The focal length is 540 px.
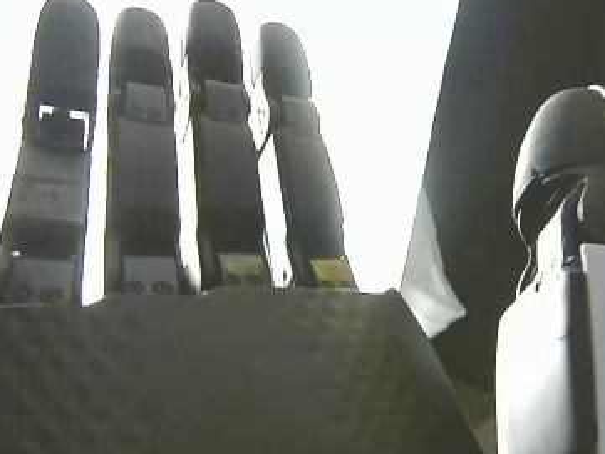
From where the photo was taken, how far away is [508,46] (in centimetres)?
64.9

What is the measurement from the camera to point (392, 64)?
59.0cm

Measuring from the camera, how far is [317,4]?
0.506 meters

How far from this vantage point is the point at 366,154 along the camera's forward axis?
623mm

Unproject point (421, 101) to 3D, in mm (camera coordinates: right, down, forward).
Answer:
(143, -151, 643)

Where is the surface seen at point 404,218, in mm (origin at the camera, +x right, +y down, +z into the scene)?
(138, -11, 719)

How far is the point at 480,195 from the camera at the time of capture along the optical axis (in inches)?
29.53

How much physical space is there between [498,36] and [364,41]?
0.664 ft

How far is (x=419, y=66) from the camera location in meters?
0.615

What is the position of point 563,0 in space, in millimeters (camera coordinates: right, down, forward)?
(311, -271, 623)

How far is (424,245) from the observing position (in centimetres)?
80.2

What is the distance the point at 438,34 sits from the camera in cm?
61.1

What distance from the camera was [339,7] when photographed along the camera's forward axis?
0.521 m
